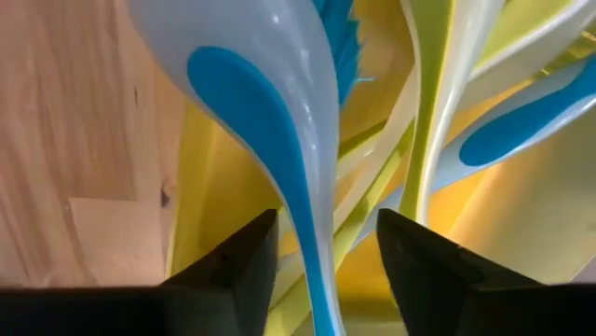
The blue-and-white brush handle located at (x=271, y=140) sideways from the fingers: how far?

Left: 19 mm

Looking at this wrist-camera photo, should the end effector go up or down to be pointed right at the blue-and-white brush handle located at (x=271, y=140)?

Up

